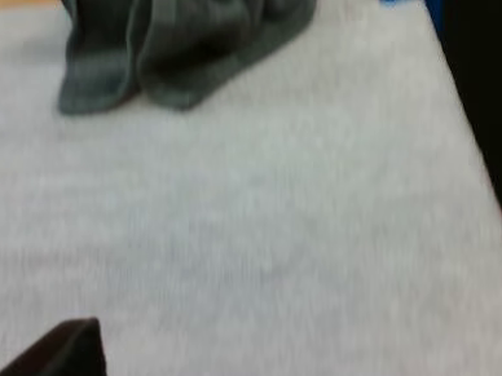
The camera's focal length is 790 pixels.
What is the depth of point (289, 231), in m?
0.492
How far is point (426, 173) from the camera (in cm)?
52.3
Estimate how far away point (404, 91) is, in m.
0.590
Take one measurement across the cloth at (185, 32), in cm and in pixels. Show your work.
Actual span ≈ 19.0 cm
Edges: (70, 38), (306, 26)
Span in pixels = √((306 - 70)² + (38 - 26)²) = 236 px
